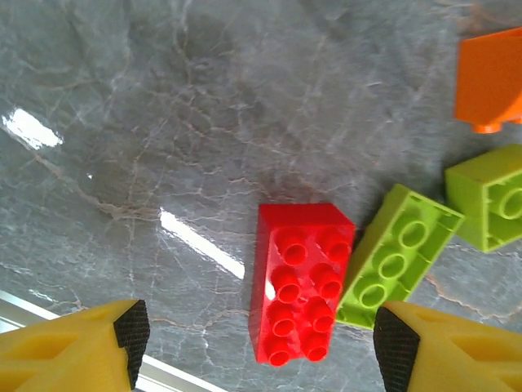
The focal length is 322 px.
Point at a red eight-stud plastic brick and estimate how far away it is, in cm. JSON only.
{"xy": [300, 282], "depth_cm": 11.9}
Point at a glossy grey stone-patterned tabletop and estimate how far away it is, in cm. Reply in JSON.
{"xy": [163, 123], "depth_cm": 10.6}
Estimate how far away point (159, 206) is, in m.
0.116
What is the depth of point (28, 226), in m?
0.109
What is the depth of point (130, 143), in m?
0.106
